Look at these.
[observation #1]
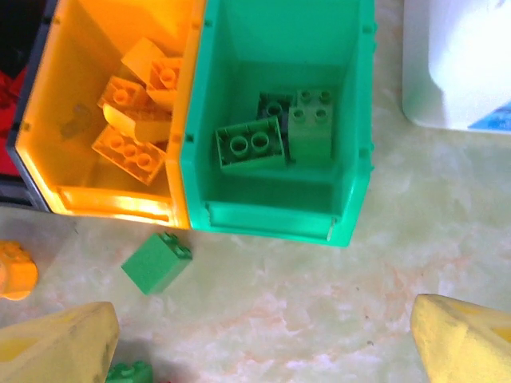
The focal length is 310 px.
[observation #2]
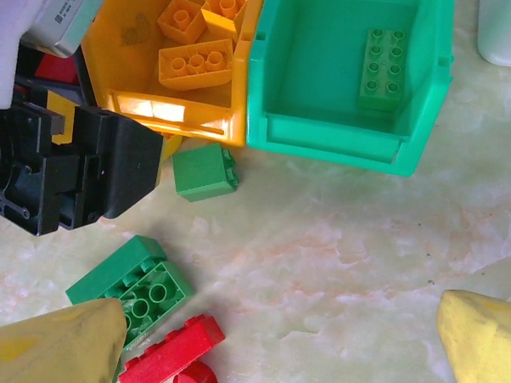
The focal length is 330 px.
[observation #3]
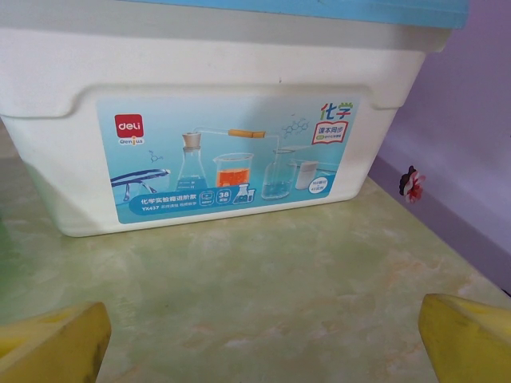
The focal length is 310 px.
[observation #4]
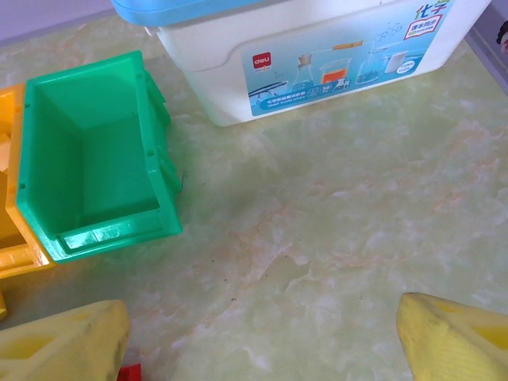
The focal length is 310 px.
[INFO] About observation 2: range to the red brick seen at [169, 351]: 21 centimeters
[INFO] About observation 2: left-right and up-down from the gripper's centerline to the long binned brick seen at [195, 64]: 7 centimeters to the left, 5 centimeters up
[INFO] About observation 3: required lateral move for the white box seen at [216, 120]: Left
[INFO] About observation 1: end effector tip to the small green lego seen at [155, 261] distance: 17 centimeters
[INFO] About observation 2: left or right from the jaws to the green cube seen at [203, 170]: Left
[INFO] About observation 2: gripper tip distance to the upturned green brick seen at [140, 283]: 18 centimeters
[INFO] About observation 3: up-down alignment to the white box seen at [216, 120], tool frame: 3 centimeters up
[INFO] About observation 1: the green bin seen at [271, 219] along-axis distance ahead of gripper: 13 centimeters
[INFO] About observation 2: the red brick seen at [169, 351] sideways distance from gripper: 7 centimeters to the left
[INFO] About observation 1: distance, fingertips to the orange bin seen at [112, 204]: 19 centimeters
